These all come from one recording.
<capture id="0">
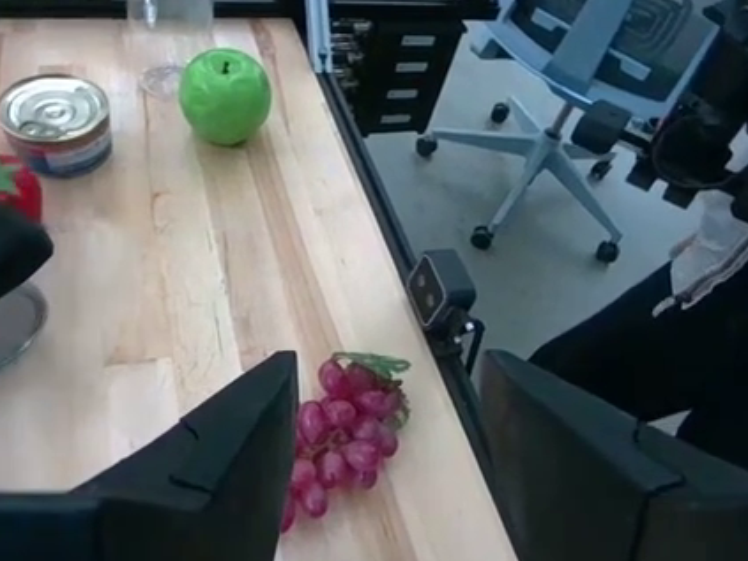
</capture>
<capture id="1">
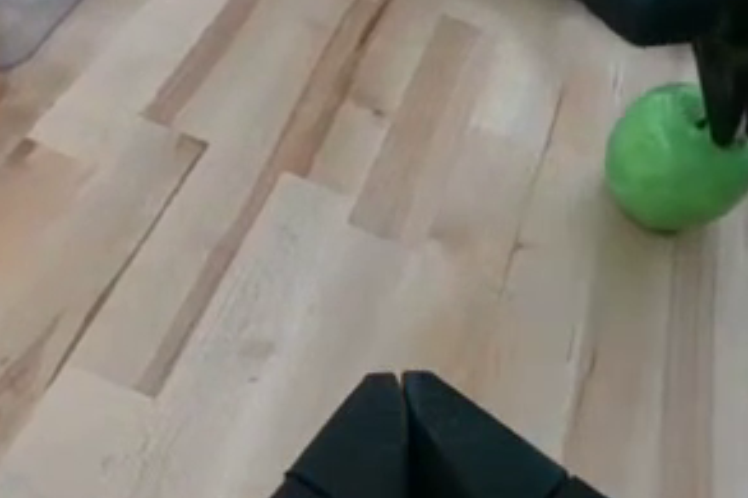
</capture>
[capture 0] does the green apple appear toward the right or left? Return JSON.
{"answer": "left"}
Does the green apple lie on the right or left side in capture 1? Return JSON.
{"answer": "right"}
